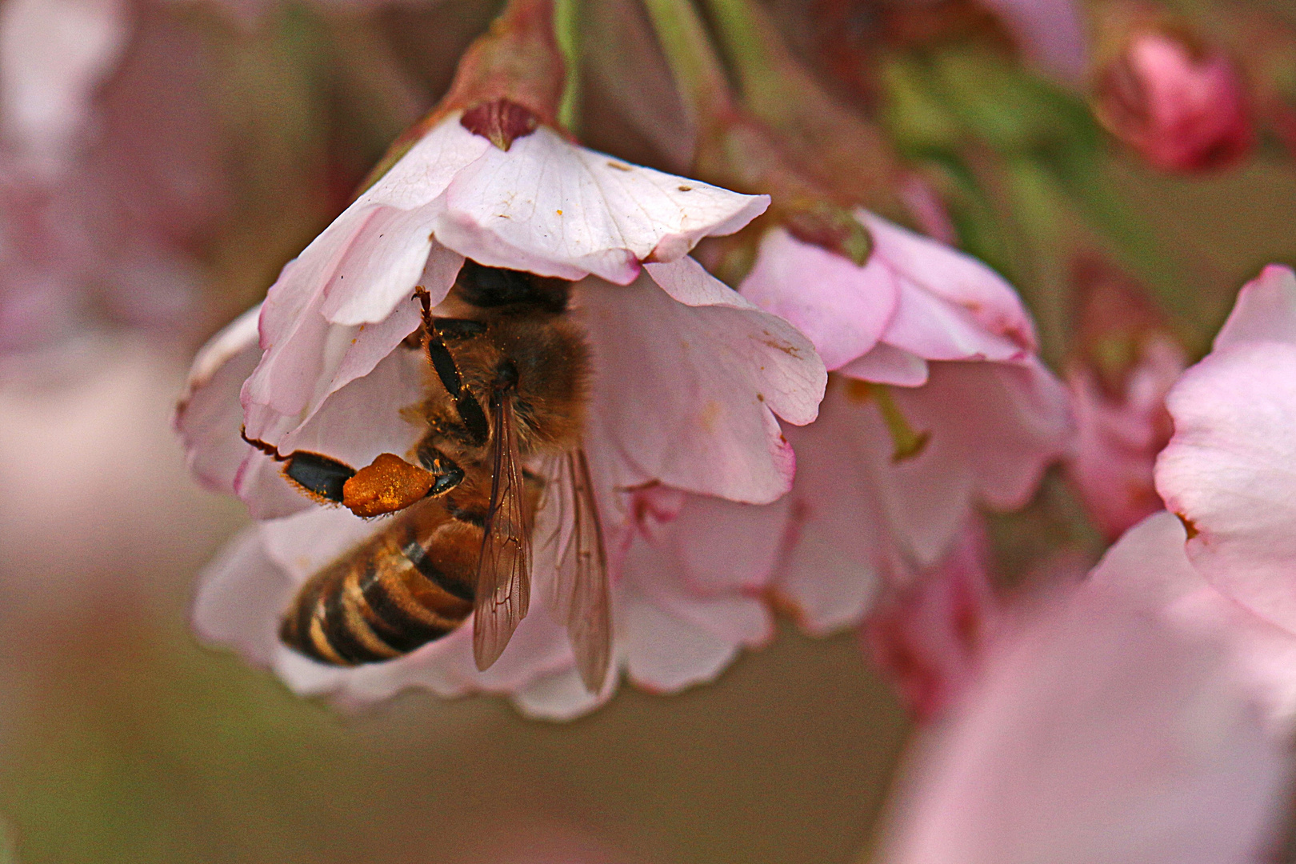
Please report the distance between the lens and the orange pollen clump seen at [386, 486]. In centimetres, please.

5.9 cm

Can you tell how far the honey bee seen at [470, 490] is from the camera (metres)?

0.061 m

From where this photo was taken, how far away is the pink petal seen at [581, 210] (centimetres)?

5.5 cm

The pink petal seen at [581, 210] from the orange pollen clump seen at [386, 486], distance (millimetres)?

10 mm

